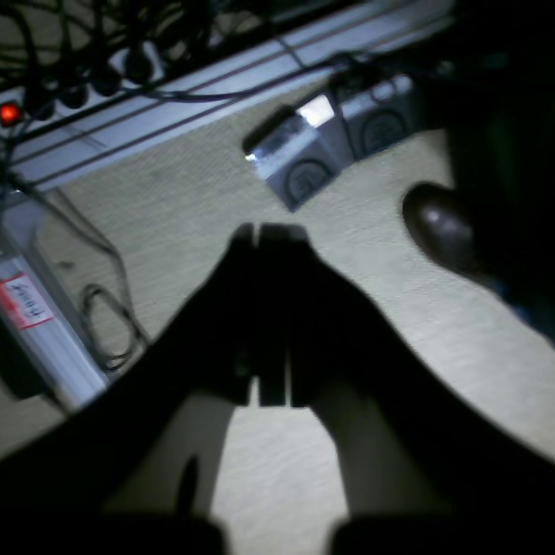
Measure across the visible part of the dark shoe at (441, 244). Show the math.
Physical span ≈ 7.8 cm
Endpoints: (423, 252), (473, 231)
Span in the image = √((473 − 423)² + (252 − 231)²) = 54 px
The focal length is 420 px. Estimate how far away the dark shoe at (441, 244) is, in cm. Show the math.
Distance = focal length × physical span ÷ span in the image = 420 × 7.8 ÷ 54 = 60.7 cm
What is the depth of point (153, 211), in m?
0.630
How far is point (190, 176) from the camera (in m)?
0.617
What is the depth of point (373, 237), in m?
0.685
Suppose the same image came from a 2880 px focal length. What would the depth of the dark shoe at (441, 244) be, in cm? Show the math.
Distance = focal length × physical span ÷ span in the image = 2880 × 7.8 ÷ 54 = 416.0 cm
